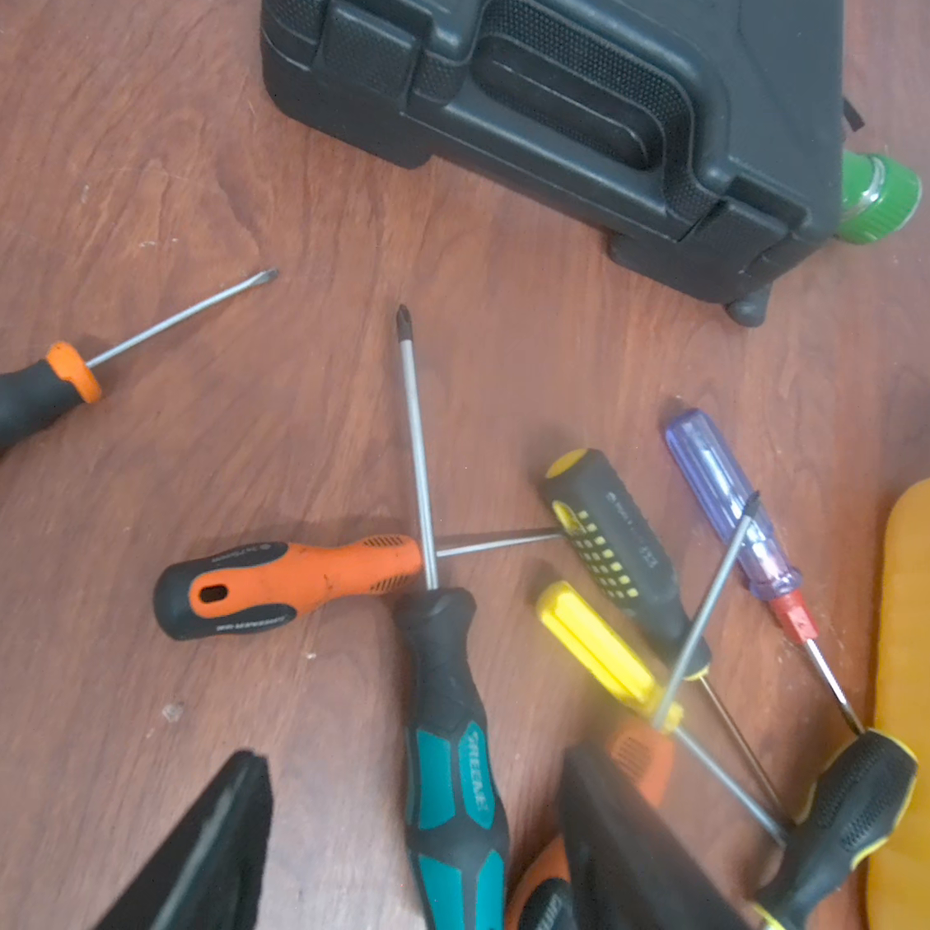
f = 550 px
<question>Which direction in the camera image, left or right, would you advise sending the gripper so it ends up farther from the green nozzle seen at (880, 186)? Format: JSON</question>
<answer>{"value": "left"}</answer>
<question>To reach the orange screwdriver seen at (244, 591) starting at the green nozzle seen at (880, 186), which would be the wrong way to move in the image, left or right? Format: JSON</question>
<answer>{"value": "right"}</answer>
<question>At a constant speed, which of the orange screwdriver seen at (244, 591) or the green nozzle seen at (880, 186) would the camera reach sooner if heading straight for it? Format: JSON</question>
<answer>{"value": "the orange screwdriver"}</answer>
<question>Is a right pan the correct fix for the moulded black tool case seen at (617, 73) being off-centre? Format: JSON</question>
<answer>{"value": "yes"}</answer>
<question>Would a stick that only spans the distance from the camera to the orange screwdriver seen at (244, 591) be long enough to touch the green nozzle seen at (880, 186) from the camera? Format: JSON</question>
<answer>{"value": "no"}</answer>
